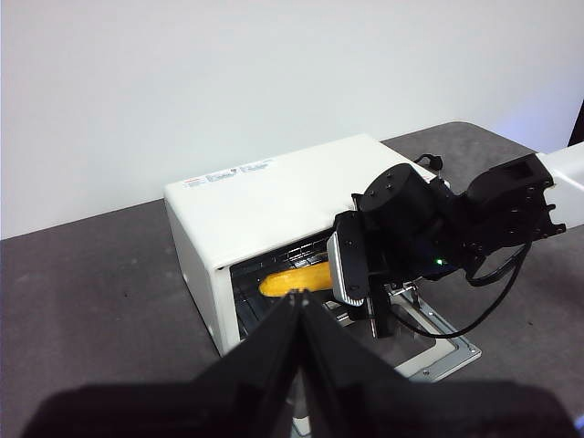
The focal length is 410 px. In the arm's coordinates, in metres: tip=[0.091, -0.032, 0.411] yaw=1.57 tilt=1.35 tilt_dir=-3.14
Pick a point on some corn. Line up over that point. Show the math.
Corn: at (297, 276)
Going straight down, the gripper lands: below the image
Offset right in the image ≈ -0.009 m
Offset up in the image ≈ 0.275 m
Image right, in the arm's axes = (cos(yaw), sin(yaw)) = (cos(1.57), sin(1.57)) = (0.001, 1.000)
Image up, in the arm's axes = (-sin(yaw), cos(yaw)) = (-1.000, 0.001)
Move = offset right × image right + offset up × image up = -0.009 × (0.001, 1.000) + 0.275 × (-1.000, 0.001) = (-0.275, -0.009) m
Target = tip + move = (0.091, -0.032) + (-0.275, -0.009) = (-0.184, -0.041) m
Length of the move = √((-0.275)² + (-0.009)²) = 0.275 m
Lined up before the move (within 0.02 m)? 0.275 ≥ 0.02, so no
